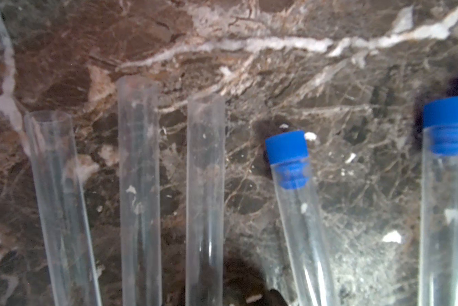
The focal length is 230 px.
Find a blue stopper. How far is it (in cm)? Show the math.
Location: (286, 145)
Edges: (271, 164), (306, 157)
Span in pixels = √((306 − 271)² + (164 − 157)²) = 36 px
Actual span ≈ 1.4 cm
Distance from the camera = focal length × actual span ÷ span in pixels = 230 × 1.4 ÷ 36 = 8.9 cm
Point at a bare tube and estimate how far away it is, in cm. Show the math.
Location: (136, 89)
Edges: (120, 217), (159, 216)
Span in pixels = √((159 − 120)² + (217 − 216)²) = 39 px
Actual span ≈ 1.6 cm
Distance from the camera = focal length × actual span ÷ span in pixels = 230 × 1.6 ÷ 39 = 9.4 cm
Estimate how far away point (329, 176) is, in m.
0.101
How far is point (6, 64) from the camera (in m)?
0.099
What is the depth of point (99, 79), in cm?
10.0
